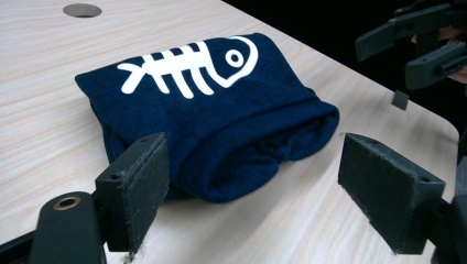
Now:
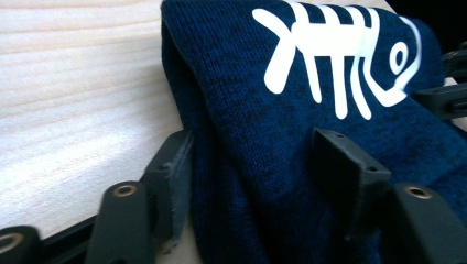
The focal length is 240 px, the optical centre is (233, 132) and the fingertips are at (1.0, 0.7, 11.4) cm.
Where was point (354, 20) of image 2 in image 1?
[183, 51]
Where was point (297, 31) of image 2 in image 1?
[146, 66]
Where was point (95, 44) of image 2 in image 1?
[56, 107]
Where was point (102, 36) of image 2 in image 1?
[60, 103]
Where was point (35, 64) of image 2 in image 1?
[26, 123]
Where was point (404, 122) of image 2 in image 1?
[237, 92]
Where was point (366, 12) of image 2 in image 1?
[194, 45]
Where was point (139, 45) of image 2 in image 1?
[81, 101]
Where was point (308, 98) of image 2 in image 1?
[157, 92]
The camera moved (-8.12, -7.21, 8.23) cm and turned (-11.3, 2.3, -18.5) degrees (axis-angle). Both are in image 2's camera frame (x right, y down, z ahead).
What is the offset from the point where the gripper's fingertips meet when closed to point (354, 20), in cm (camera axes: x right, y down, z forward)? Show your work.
Same point in image 1: (183, 51)
Lens distortion: small
With the camera's turn undone = (183, 51) rotated by (11.3, -2.3, 18.5) degrees = (207, -22)
Disparity in x = 207 - 354 = -147 px
Pixels from centre = 207 - 233 = -26 px
Depth = (focal length · move right - pixels from centre · move ahead) / disparity = (240 · (-8.12) - (-26) · 8.23) / (-147) = (-1948.8 - (-213.98)) / (-147) = -1734.82 / (-147) = 11.8 cm
Right of the camera = (x - centre x) · depth / focal length = (354 - 233) · 11.8 / 240 = 5.9 cm
Down from the camera = (y - centre y) · depth / focal length = (20 - 132) · 11.8 / 240 = -5.5 cm
Offset = (right, down, depth) - fingertips = (5.9, -5.5, 11.8) - (1.0, 0.7, 11.4) = (4.9, -6.2, 0.4) cm
Between the fingers? no
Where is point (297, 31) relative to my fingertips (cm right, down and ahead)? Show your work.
Same point in image 1: (146, 66)
Lens distortion: small
With the camera's turn undone = (146, 66) rotated by (11.3, -2.3, 18.5) degrees = (163, -19)
Disparity in x = 163 - 297 = -134 px
Pixels from centre = 163 - 233 = -70 px
Depth = (focal length · move right - pixels from centre · move ahead) / disparity = (240 · (-8.12) - (-70) · 8.23) / (-134) = (-1948.8 - (-576.1)) / (-134) = -1372.7 / (-134) = 10.2 cm
Right of the camera = (x - centre x) · depth / focal length = (297 - 233) · 10.2 / 240 = 2.7 cm
Down from the camera = (y - centre y) · depth / focal length = (31 - 132) · 10.2 / 240 = -4.3 cm
Offset = (right, down, depth) - fingertips = (2.7, -4.3, 10.2) - (1.0, 0.7, 11.4) = (1.7, -5.0, -1.2) cm
Between the fingers? no
